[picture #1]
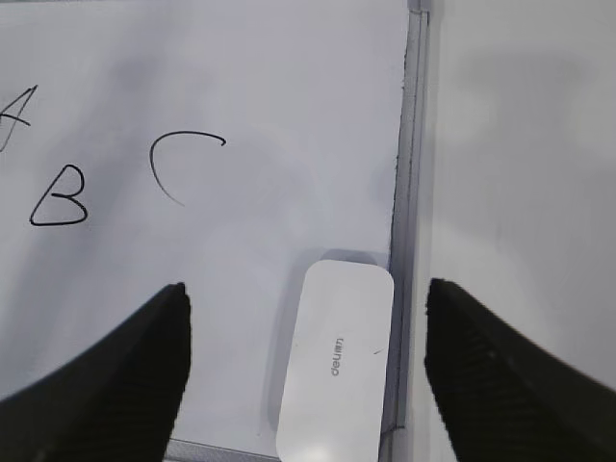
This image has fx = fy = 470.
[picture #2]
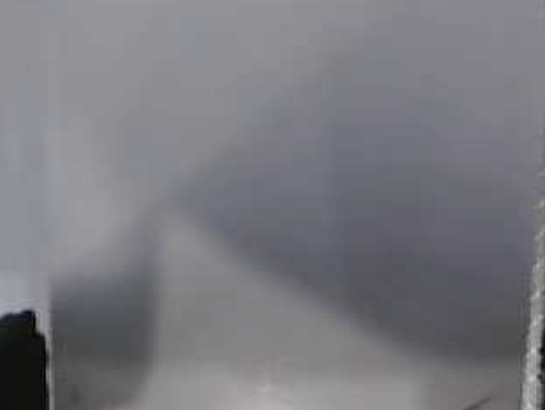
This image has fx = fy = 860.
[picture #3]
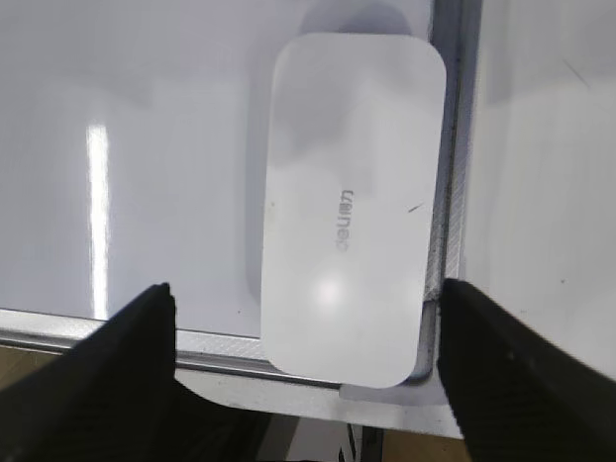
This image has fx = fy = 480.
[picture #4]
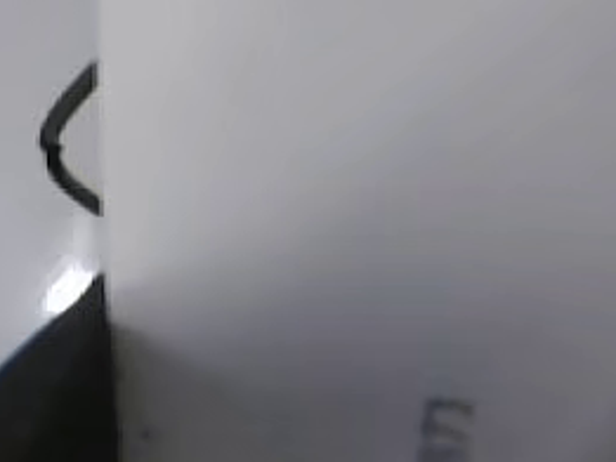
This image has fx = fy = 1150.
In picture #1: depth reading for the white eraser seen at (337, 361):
0.296 m
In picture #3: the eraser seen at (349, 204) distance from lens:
0.176 m
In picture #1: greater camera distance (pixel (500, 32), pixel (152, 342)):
pixel (500, 32)
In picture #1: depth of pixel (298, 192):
0.385 m
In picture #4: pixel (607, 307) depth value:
0.093 m
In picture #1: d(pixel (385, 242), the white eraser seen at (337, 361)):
0.102 m
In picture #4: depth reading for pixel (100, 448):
0.104 m
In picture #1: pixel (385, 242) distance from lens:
0.358 m
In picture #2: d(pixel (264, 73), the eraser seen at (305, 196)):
0.016 m
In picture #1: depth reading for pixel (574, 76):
0.394 m
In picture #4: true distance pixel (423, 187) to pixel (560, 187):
0.011 m
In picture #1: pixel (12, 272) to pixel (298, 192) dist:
0.244 m
